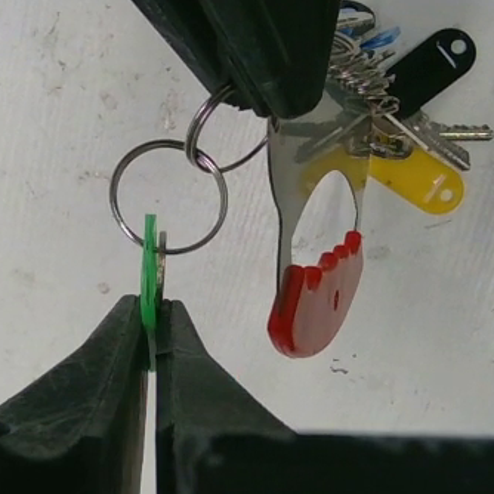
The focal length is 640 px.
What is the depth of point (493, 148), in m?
0.280
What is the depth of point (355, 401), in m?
0.320
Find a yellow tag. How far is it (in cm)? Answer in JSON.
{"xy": [417, 178], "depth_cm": 28.9}
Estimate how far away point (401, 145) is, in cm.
28.5
